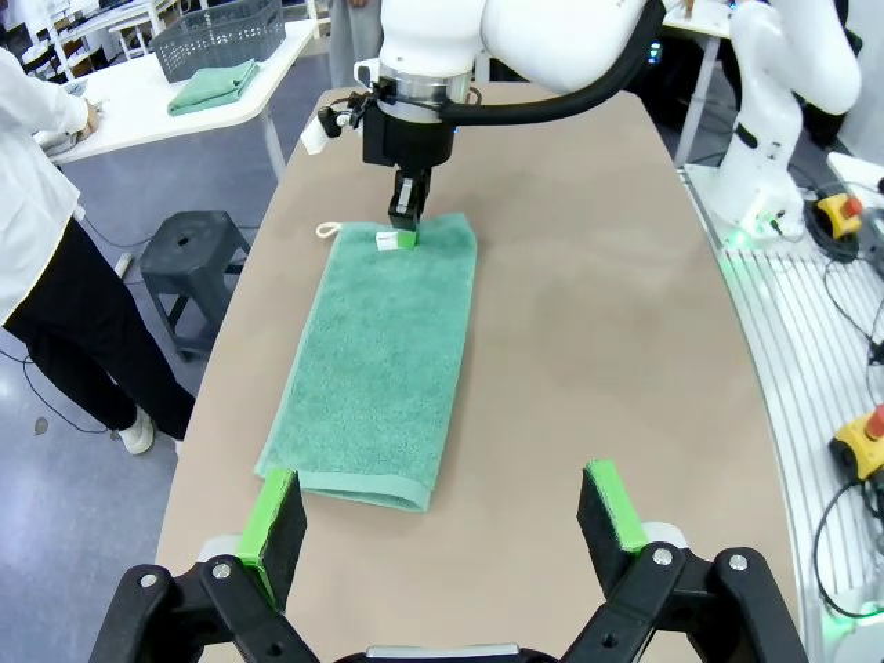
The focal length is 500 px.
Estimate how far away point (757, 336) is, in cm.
66.5
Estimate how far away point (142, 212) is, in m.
2.127
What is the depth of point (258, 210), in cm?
205.8
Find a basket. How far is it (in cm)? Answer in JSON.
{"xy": [225, 35], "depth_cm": 92.2}
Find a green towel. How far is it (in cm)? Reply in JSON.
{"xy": [361, 427], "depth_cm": 45.6}
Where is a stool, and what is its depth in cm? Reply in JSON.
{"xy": [185, 261], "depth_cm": 129.7}
